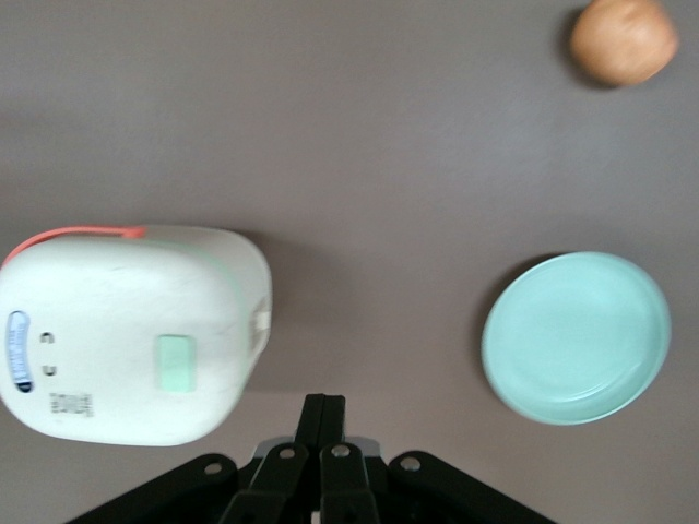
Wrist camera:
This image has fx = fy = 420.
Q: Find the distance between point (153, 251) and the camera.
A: about 29.8 cm
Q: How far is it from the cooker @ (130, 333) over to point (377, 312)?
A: about 26.2 cm
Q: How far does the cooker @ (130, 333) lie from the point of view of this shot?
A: about 29.8 cm
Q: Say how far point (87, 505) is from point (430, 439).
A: about 45.7 cm
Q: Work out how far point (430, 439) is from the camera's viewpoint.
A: about 51.2 cm
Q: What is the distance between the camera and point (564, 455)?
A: about 51.3 cm
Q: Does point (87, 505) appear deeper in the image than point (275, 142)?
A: yes
